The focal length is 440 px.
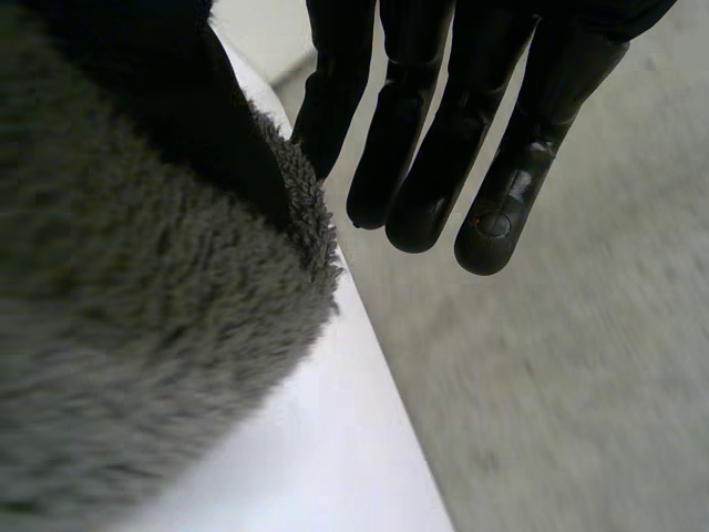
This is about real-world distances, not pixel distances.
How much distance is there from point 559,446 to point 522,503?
7.8 centimetres

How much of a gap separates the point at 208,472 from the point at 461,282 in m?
0.427

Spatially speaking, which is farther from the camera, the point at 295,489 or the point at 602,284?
the point at 602,284

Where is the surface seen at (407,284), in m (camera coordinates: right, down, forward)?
(0.082, 0.032, 0.638)

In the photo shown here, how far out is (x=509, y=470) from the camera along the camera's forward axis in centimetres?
50.5

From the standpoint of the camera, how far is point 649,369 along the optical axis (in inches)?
18.41

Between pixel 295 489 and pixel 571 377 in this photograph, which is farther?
pixel 571 377

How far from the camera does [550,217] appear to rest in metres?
0.565

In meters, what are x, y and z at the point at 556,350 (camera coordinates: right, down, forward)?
(0.245, 0.105, 0.517)

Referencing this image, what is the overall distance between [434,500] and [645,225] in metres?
0.407

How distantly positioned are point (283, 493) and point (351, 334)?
0.889 ft

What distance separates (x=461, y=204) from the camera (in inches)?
25.02

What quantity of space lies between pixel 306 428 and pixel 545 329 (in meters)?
0.326

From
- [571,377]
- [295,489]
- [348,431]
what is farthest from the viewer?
[571,377]

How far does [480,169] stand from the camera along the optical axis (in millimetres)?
639

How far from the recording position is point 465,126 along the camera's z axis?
140 mm

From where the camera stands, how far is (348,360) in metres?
0.505

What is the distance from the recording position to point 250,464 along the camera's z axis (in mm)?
287

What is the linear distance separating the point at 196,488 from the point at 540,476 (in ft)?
1.328

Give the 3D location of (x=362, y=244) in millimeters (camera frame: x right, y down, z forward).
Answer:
(19, -29, 694)

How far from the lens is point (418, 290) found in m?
0.625

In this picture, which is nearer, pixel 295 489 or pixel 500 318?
pixel 295 489

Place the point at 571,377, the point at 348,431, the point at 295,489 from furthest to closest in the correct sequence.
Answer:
the point at 571,377
the point at 348,431
the point at 295,489
